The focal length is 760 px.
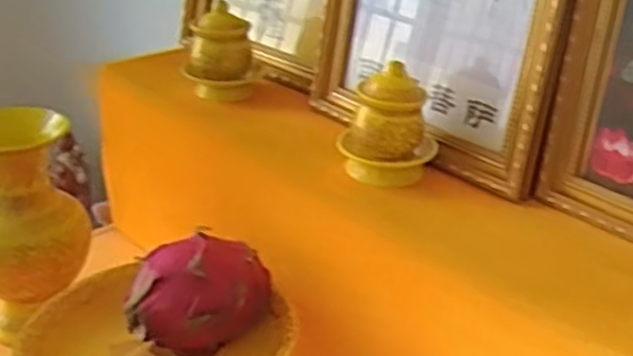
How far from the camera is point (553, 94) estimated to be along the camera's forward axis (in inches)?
22.79

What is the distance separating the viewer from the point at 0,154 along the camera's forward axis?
70.7 cm

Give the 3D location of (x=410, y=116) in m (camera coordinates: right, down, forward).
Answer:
(0.078, -0.051, 0.622)

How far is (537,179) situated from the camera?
0.608 metres

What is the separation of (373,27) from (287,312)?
15.98 inches

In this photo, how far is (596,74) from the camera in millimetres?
563

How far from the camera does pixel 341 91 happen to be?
76.5cm

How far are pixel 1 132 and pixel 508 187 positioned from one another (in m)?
0.436

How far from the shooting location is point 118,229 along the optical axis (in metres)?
0.945

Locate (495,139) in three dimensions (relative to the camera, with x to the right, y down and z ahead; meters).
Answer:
(0.153, -0.033, 0.632)

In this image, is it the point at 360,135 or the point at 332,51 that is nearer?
the point at 360,135

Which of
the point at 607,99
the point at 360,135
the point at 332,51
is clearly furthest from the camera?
the point at 332,51

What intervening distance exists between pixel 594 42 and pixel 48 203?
19.64 inches

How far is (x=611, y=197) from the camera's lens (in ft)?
1.882

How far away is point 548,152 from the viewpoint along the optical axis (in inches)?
23.60

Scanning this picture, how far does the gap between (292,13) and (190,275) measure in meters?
0.479

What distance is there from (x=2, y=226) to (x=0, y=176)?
4.5 cm

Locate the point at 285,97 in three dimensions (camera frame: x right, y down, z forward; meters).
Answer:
(-0.031, -0.087, 0.831)

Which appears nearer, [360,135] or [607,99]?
[607,99]

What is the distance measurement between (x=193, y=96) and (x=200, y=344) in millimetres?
281

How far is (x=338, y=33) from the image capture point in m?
0.743

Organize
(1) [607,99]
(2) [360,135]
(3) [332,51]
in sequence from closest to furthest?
(1) [607,99] < (2) [360,135] < (3) [332,51]
